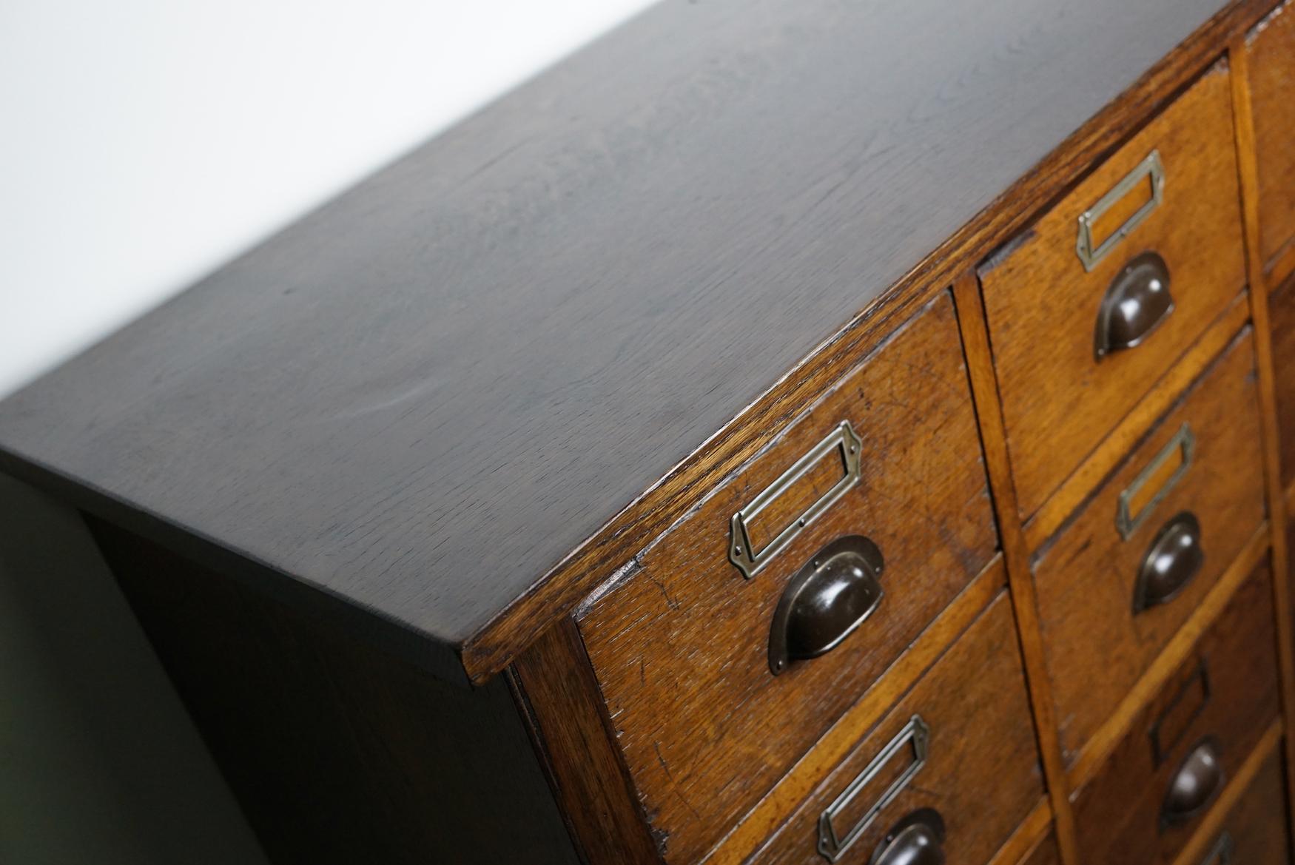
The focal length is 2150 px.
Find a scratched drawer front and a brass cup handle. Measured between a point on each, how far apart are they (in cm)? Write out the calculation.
Scratched drawer front: pixel (1077, 295), depth ≈ 105.7 cm
Brass cup handle: pixel (825, 601), depth ≈ 94.4 cm
Gap across the image ≈ 19.4 cm
Depth gap = 105.7 − 94.4 = 11.3 cm
Total distance = √(gap across the image² + depth gap²) = √(19.4² + 11.3²) = 22.5 cm
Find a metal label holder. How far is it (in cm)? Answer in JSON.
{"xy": [780, 487], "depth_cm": 91.3}
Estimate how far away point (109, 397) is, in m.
1.06
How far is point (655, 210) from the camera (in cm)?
105.4
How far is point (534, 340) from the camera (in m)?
0.97
